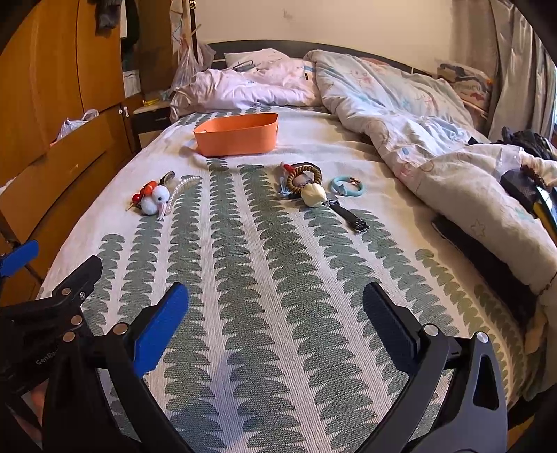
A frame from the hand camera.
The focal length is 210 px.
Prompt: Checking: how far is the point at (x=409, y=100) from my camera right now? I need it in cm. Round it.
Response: about 92cm

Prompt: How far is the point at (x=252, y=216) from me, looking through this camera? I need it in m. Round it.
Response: about 0.31m

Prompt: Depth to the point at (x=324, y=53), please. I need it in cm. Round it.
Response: about 94cm

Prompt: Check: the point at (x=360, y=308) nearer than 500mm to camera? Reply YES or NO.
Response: YES

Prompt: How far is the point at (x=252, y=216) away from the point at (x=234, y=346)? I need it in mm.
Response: about 182mm

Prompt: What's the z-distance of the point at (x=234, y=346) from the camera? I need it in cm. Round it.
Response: about 17cm

